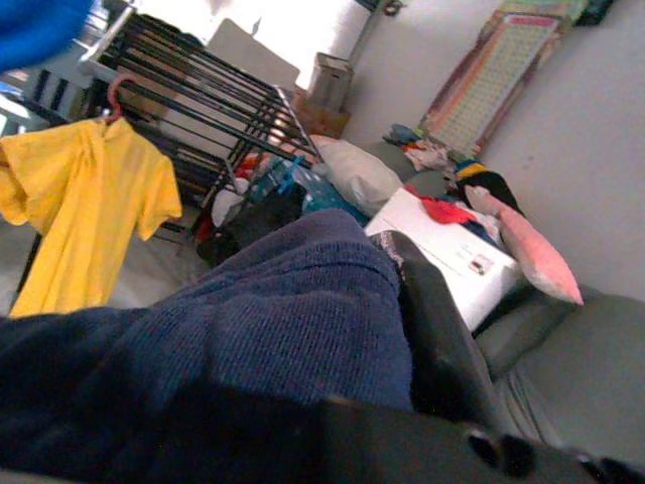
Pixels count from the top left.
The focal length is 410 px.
The point at column 435, row 294 and the point at column 53, row 206: which of them is farther from the lens?
That's the point at column 53, row 206.

How long would a straight line from the point at column 53, row 206 to the point at column 541, row 344 be?
Roughly 99.7 centimetres in a straight line.

nearer the camera? the point at column 472, row 202 or the point at column 541, row 344
The point at column 541, row 344, it seems.

I'm trying to figure out how much farther back the point at column 91, row 144 is than the point at column 106, row 323. Any idea?
It's 67.0 centimetres deeper.

